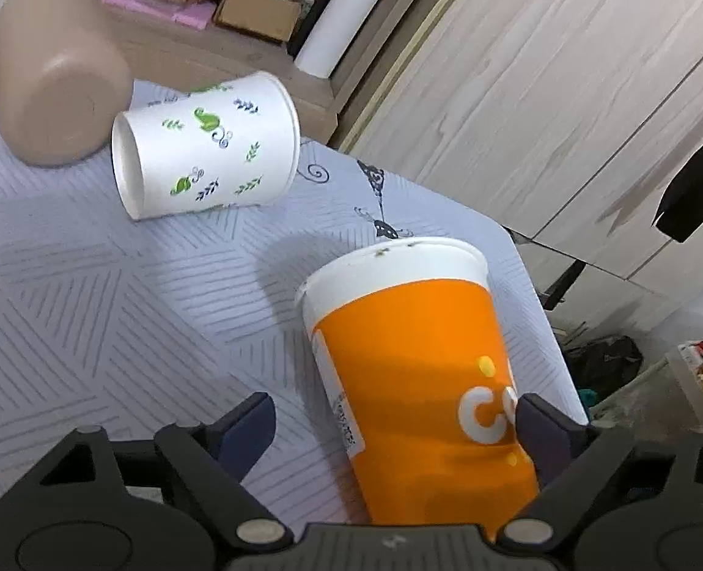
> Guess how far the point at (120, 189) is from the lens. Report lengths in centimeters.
21.0 cm.
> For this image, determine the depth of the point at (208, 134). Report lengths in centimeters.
The point at (208, 134) sits about 18.9 cm away.
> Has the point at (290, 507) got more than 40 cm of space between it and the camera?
No
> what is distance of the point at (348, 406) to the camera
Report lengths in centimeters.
Close to 16.4 cm.
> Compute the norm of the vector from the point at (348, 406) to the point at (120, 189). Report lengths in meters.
Around 0.158 m, point to point.
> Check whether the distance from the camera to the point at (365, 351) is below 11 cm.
No
